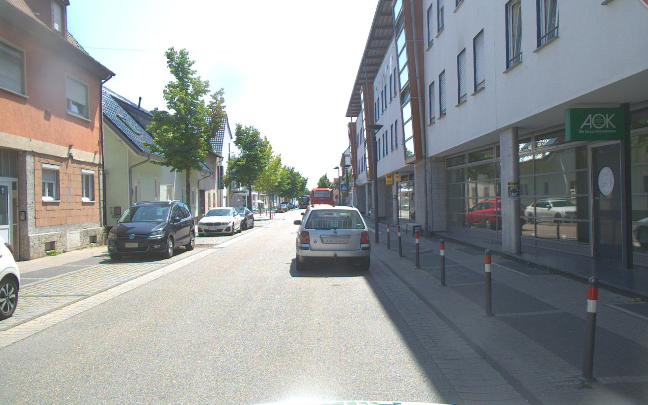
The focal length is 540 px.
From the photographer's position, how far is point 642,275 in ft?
28.6

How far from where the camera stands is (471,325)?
269 inches

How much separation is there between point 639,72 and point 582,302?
314 cm

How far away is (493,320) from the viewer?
688 cm

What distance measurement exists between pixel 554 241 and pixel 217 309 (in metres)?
8.87

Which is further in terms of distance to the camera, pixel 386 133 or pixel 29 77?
pixel 386 133

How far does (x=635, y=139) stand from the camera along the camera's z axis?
10.3 metres

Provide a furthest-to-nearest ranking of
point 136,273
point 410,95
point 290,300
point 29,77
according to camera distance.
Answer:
point 410,95, point 29,77, point 136,273, point 290,300

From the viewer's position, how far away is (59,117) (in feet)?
62.9

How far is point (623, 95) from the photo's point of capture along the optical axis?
9.38 meters

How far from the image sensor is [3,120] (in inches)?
613

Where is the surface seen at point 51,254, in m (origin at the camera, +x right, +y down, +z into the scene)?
(-9.26, 1.75, 18.14)

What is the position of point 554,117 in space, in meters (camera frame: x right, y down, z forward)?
(4.91, -1.70, 11.89)

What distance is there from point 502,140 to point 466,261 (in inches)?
118

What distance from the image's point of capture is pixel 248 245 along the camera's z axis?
2040cm

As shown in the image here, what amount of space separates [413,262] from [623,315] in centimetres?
701

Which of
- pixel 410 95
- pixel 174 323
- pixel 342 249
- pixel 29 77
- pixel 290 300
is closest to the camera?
pixel 174 323

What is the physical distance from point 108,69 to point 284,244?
34.7ft

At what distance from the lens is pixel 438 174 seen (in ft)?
70.5

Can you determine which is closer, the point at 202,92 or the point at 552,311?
the point at 552,311

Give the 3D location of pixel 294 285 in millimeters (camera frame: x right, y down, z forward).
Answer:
(-656, 1532, 10213)

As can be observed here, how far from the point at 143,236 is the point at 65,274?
9.84 feet

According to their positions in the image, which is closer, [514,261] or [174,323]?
[174,323]
